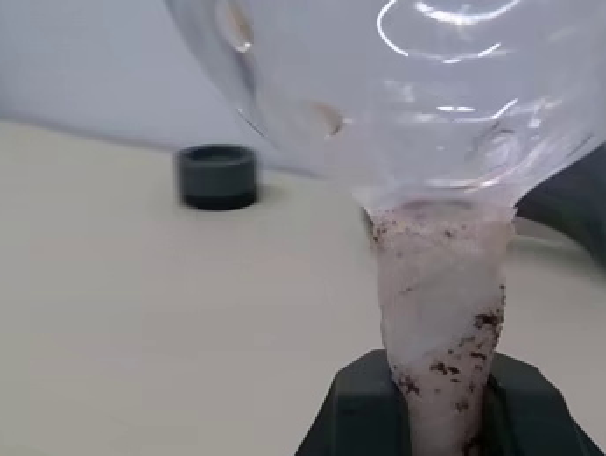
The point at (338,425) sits 7.2cm from the camera.
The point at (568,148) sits 9.2cm from the camera.
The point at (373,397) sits 7.6cm from the camera.
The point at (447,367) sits 7.7cm from the camera.
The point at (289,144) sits 10.3cm from the camera.
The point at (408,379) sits 7.7cm from the camera.
